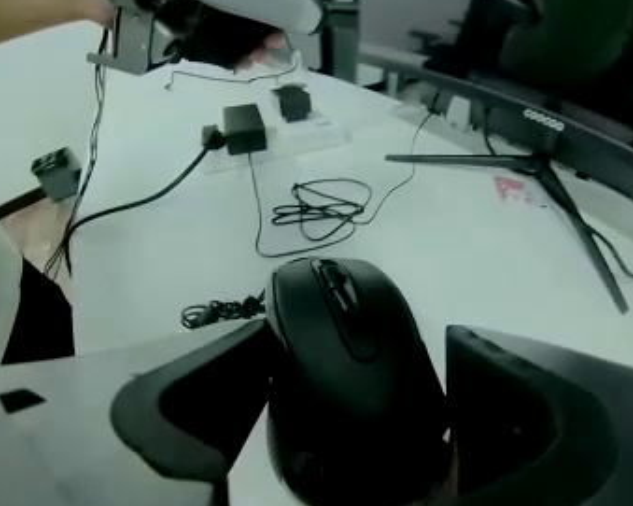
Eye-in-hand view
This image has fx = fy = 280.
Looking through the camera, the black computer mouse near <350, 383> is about 4 inches away.
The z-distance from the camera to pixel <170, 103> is 24 inches.
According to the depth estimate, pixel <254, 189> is 14 inches from the camera.
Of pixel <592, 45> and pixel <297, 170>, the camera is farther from pixel <297, 170>.
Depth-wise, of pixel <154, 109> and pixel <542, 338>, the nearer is pixel <542, 338>.
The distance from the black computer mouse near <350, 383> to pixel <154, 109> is 29 inches.
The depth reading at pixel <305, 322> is 4 inches.
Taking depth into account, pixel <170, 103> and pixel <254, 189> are 18 inches apart.
